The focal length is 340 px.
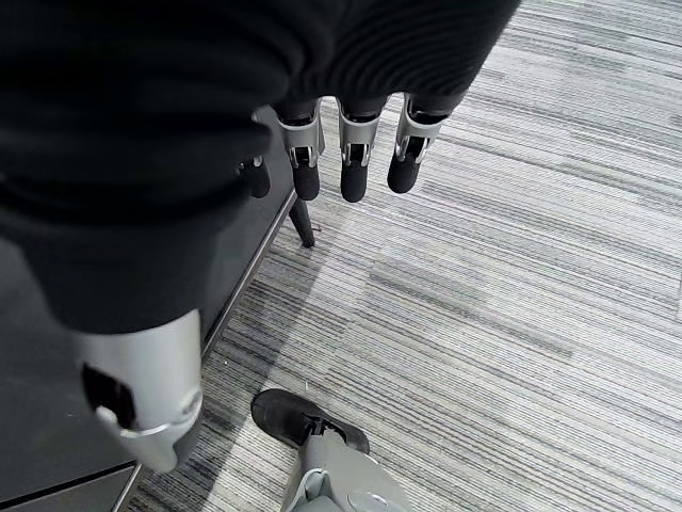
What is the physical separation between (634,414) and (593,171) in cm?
42.7

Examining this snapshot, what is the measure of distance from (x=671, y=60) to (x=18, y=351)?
3.743ft

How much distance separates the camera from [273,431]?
0.50m

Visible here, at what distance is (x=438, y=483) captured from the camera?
1.634 feet

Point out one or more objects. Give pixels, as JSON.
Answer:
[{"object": "striped floor", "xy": [533, 268]}]

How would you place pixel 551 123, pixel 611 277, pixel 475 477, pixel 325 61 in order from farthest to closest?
pixel 551 123, pixel 611 277, pixel 475 477, pixel 325 61

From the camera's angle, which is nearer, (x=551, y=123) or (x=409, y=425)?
(x=409, y=425)

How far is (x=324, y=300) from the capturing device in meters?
0.62

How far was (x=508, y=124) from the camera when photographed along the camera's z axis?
27.30 inches

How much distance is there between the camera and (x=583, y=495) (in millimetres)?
472

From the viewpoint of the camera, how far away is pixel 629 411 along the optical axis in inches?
19.61

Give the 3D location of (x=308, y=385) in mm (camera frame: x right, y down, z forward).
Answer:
(-27, 191, 567)

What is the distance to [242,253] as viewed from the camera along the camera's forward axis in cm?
32.6

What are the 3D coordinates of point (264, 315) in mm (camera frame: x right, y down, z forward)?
(-110, 79, 620)

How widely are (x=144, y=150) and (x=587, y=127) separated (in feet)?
2.85

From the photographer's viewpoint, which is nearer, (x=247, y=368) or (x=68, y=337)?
(x=68, y=337)

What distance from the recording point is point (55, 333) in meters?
0.18

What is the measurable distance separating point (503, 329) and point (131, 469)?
1.774 feet
